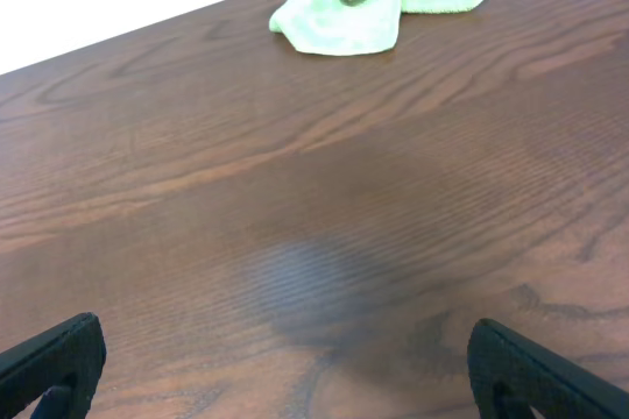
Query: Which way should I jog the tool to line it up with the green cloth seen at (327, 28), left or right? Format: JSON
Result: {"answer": "right"}
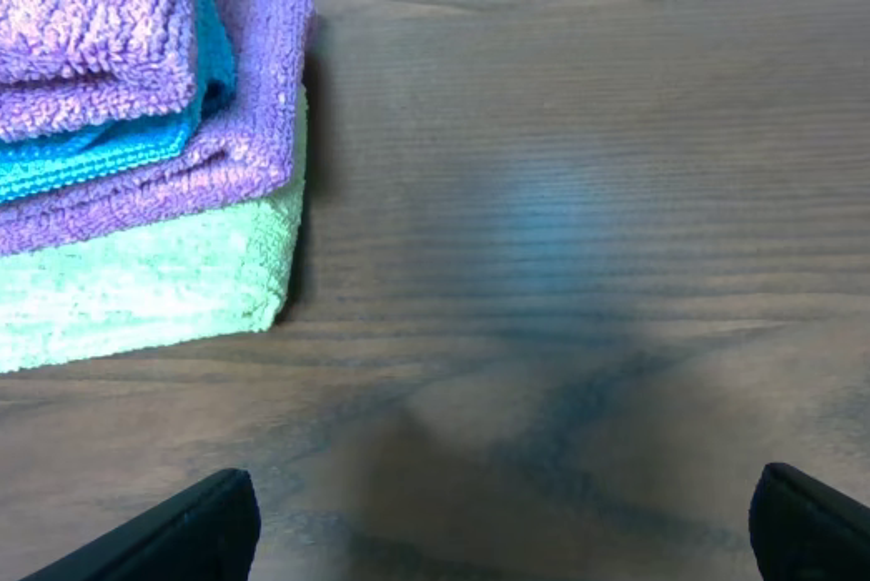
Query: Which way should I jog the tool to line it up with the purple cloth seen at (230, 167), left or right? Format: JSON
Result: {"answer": "left"}
